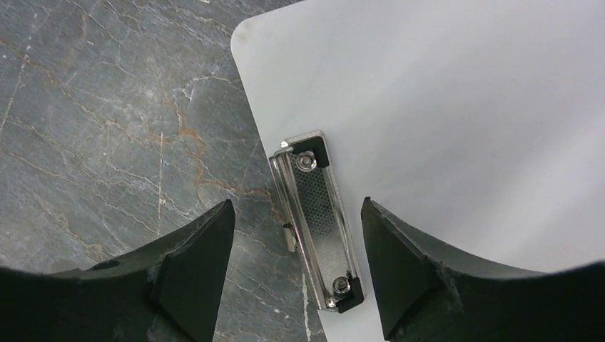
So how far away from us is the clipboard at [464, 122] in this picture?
The clipboard at [464, 122] sits about 15.6 centimeters away.
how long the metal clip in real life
Roughly 10.0 centimeters at its longest.
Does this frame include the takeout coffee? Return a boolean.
False
